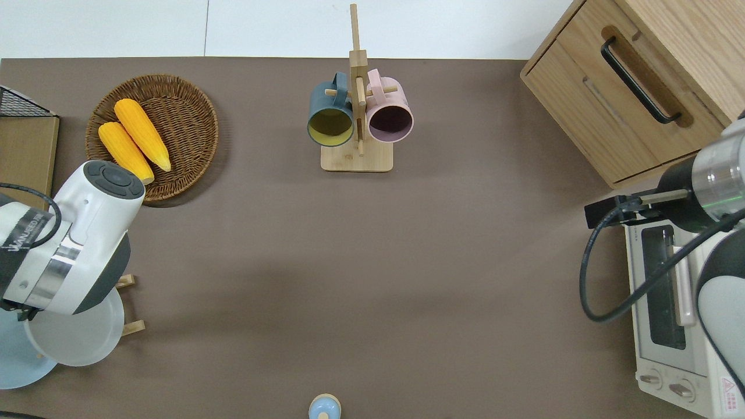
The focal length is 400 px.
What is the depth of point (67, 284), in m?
0.42
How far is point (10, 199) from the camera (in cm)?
41.8
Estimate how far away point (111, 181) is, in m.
0.47
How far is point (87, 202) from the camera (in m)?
0.45
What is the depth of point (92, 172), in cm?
46.4
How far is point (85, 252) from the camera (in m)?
0.43
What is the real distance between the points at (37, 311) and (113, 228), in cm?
30.5
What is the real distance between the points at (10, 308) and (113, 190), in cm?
31.0
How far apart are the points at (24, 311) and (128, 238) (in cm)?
27.5
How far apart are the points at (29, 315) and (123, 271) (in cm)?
30.1
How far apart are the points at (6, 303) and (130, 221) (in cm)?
26.7
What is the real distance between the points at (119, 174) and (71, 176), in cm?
4.6
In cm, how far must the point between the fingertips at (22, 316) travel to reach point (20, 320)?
1.3
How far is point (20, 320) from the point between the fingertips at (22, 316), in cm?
1.5
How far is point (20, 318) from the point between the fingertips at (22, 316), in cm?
2.0
